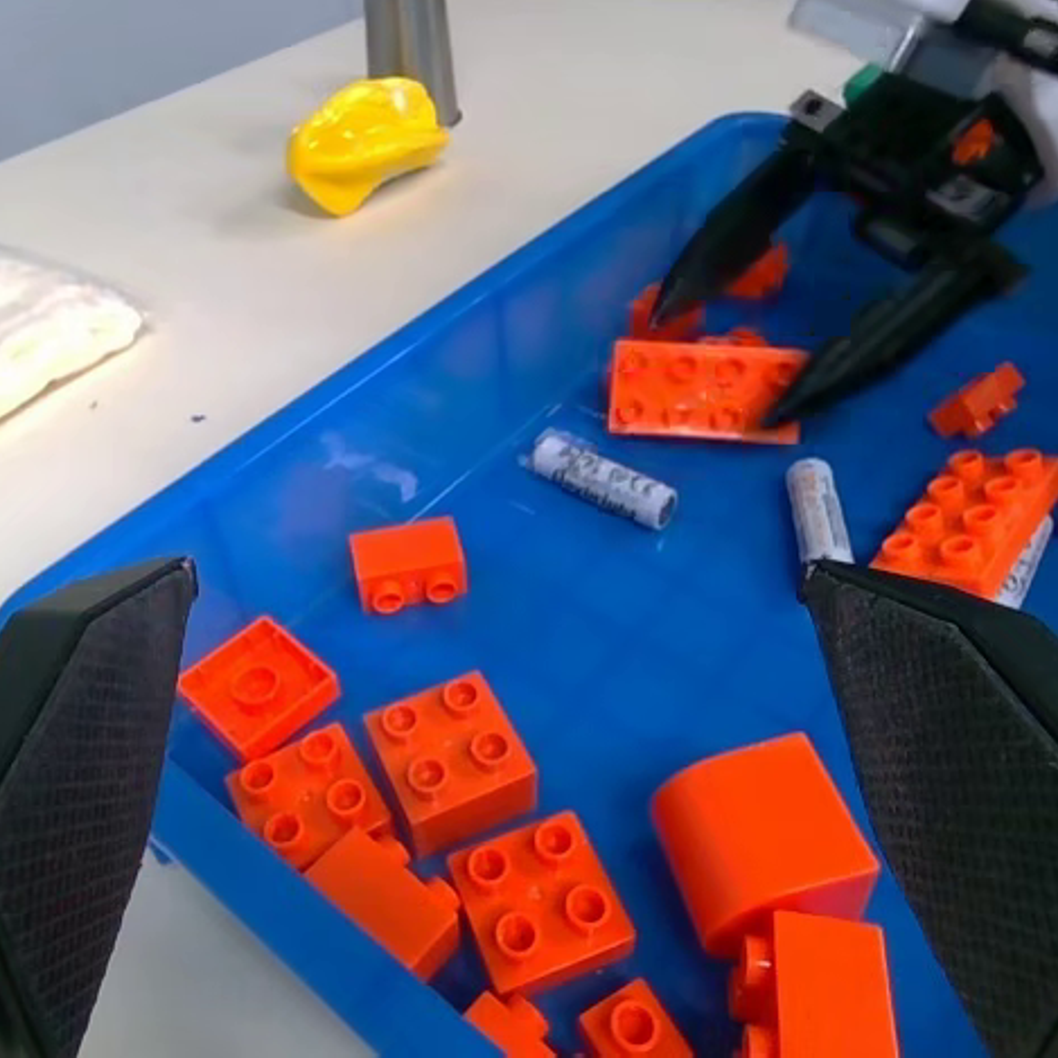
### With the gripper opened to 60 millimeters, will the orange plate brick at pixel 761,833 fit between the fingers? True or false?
true

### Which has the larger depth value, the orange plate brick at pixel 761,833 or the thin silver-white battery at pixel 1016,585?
the thin silver-white battery

